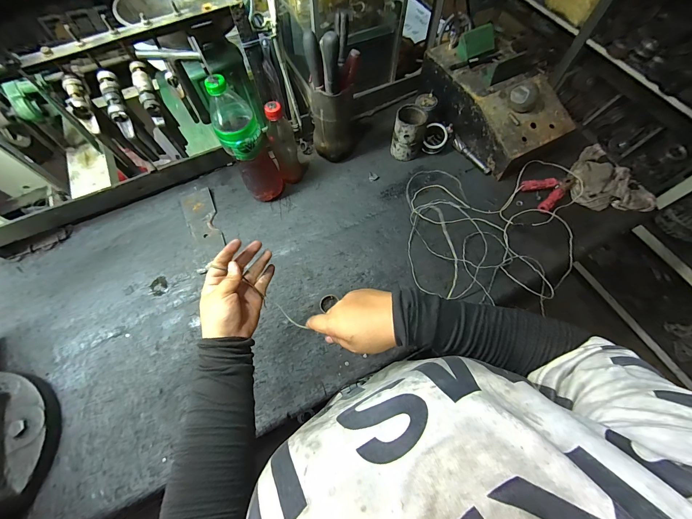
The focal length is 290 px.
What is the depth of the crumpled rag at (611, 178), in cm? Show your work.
Edges: (580, 152), (652, 211)
Real size ≈ 20.9 cm
Size in the image = √((652 − 580)² + (211 − 152)²) = 93 px
Depth = focal length × real size / size in the image = 290 × 20.9 / 93 = 65.2 cm
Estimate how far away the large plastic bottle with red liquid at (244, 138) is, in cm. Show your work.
Edges: (209, 75), (272, 200)
Real size ≈ 27.5 cm
Size in the image = √((272 − 209)² + (200 − 75)²) = 140 px
Depth = focal length × real size / size in the image = 290 × 27.5 / 140 = 57.0 cm
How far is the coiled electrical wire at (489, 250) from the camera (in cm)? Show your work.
Edges: (406, 241), (573, 241)
Real size ≈ 35.1 cm
Size in the image = 573 − 406 = 167 px
Depth = focal length × real size / size in the image = 290 × 35.1 / 167 = 61.0 cm
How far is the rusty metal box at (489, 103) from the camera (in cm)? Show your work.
Edges: (429, 48), (512, 168)
Real size ≈ 34.9 cm
Size in the image = √((512 − 429)² + (168 − 48)²) = 146 px
Depth = focal length × real size / size in the image = 290 × 34.9 / 146 = 69.3 cm
